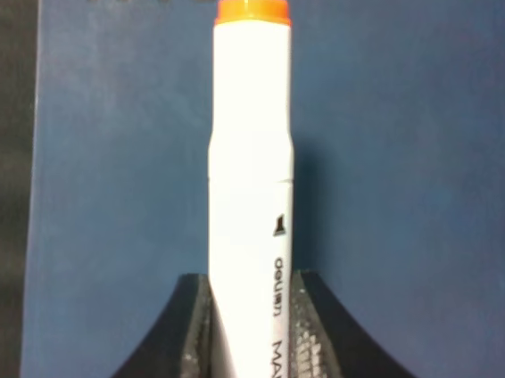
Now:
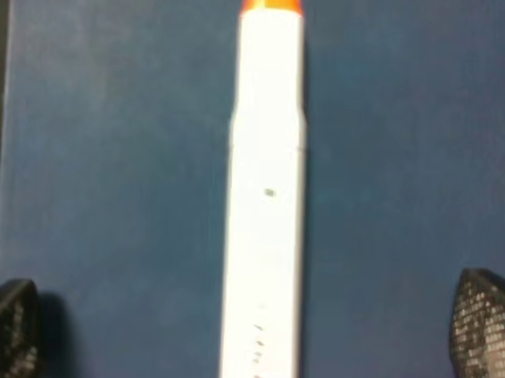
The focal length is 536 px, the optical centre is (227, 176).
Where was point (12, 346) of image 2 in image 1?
on the gripper
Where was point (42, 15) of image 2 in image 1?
[64, 40]
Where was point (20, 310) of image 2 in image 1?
on the gripper
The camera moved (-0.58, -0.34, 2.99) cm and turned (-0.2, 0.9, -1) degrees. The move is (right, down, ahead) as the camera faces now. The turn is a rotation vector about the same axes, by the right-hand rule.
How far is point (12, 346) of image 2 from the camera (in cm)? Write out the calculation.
Match in image 1: it moves with the camera, so can't triangulate
Estimated depth: about 10.4 cm
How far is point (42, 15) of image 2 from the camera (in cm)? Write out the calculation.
Match in image 1: (64, 40)
Lens distortion: small
With the camera's turn undone = (64, 40) rotated by (0.2, -0.9, 1) degrees = (57, 34)
Disparity in y = 34 - 15 = 19 px
Pixels from centre = 34 - 176 = -142 px
Depth = (focal length * move down - pixels from centre * move ahead) / disparity = (536 * (-0.34) - (-142) * 2.99) / 19 = (-182.24 - (-424.58)) / 19 = 242.34 / 19 = 12.8 cm
